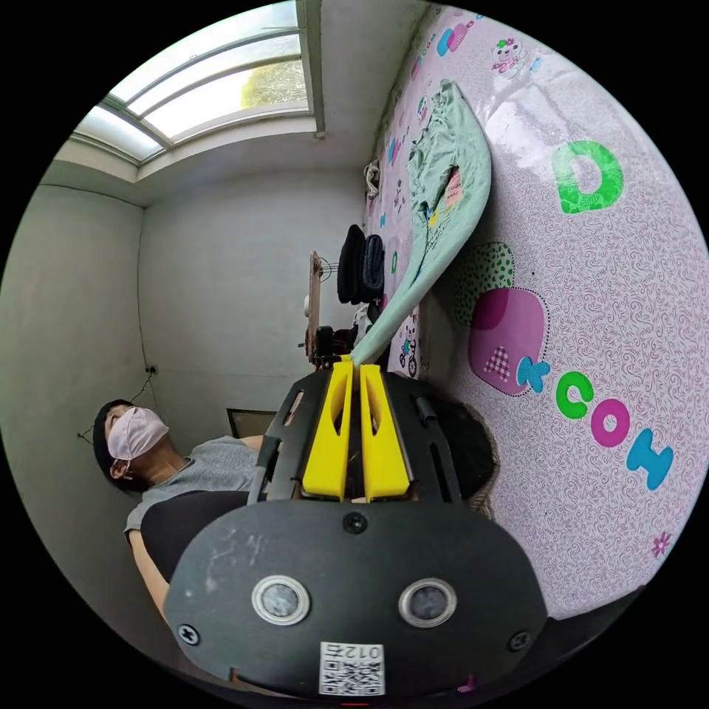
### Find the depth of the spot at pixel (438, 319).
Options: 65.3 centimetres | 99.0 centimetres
65.3 centimetres

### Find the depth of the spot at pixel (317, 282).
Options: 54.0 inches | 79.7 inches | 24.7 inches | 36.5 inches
79.7 inches

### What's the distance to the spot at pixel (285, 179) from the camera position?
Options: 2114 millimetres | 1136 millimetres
2114 millimetres

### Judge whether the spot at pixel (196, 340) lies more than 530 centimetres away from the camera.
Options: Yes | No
No

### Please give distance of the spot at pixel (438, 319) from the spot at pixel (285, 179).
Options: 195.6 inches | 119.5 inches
119.5 inches

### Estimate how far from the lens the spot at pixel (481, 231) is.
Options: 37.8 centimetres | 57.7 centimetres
37.8 centimetres

